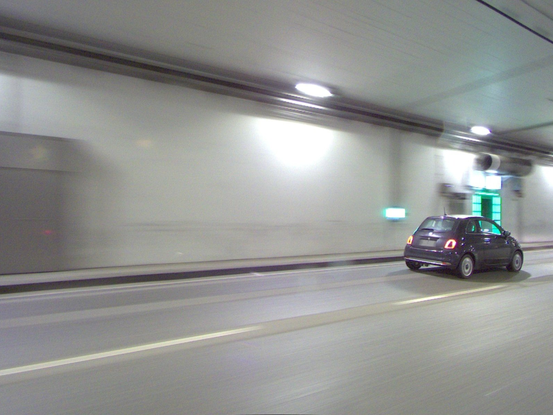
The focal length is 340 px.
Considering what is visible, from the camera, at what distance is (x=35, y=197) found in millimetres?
7024

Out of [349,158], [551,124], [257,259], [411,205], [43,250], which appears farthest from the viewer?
[551,124]

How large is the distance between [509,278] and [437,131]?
7266 millimetres

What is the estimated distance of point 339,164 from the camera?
11330mm

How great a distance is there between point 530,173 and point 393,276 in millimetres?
14944

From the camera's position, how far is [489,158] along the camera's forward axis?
15.6 m

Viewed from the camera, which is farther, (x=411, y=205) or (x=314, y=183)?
(x=411, y=205)

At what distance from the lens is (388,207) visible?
41.0 feet

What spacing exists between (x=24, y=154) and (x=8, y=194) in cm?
83

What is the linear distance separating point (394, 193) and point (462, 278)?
17.6ft

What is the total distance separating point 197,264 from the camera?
835 centimetres

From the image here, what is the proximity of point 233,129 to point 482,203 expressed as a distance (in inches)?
518

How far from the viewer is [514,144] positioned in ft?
55.5

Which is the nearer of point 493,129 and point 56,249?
point 56,249

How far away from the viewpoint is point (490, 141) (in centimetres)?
1519

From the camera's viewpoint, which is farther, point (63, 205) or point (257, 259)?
point (257, 259)

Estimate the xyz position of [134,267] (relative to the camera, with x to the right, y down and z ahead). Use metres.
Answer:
(-3.19, 1.30, 7.68)

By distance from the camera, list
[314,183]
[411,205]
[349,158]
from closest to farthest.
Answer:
[314,183]
[349,158]
[411,205]

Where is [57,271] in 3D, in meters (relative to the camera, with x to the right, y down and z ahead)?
(-4.40, 1.25, 6.88)

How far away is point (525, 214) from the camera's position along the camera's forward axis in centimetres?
1759

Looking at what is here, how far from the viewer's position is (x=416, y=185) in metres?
13.3

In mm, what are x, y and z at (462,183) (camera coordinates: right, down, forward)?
(8184, -996, 14826)

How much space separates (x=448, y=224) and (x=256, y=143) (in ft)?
17.9
